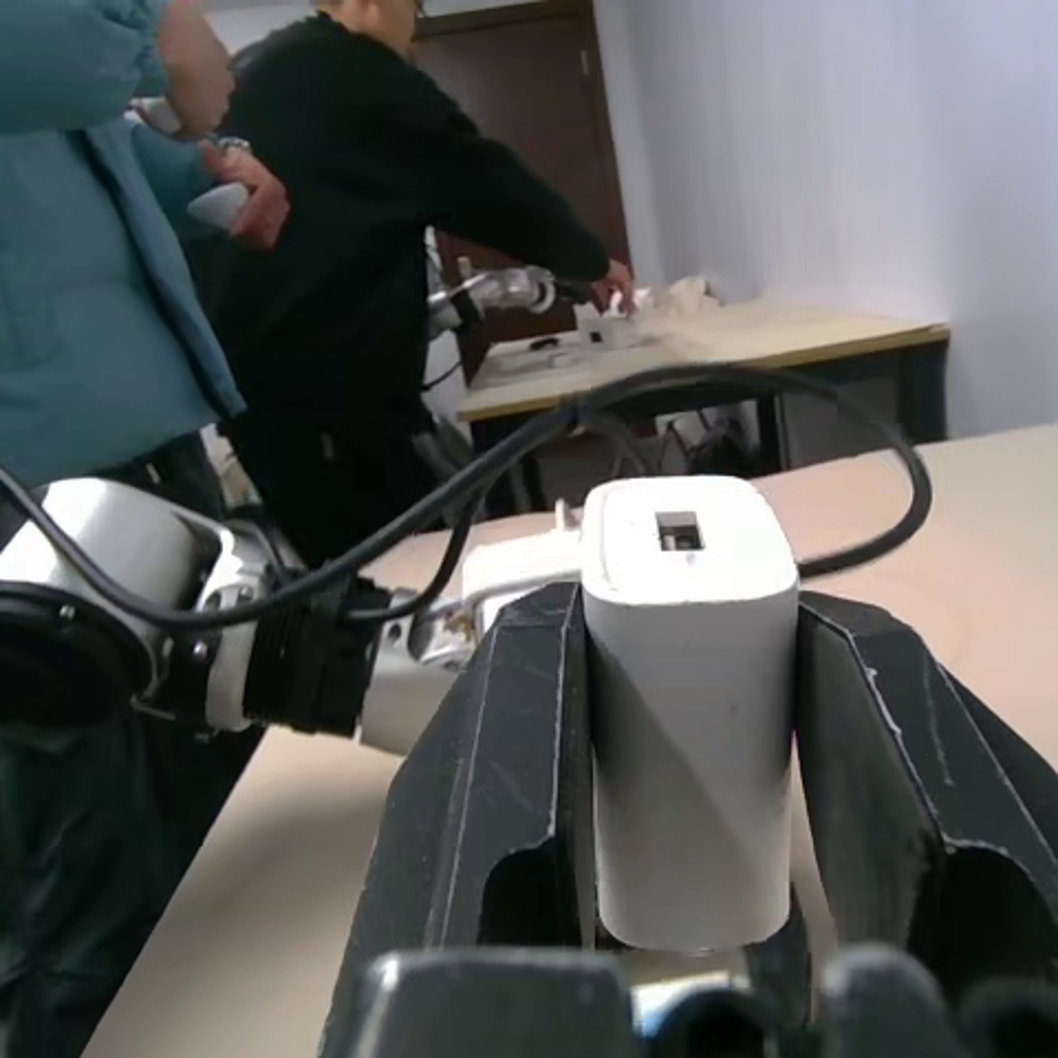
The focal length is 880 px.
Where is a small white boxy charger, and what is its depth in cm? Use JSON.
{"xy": [686, 704], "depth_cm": 8.9}
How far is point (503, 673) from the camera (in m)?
0.08
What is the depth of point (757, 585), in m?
0.09
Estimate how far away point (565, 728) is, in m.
0.07
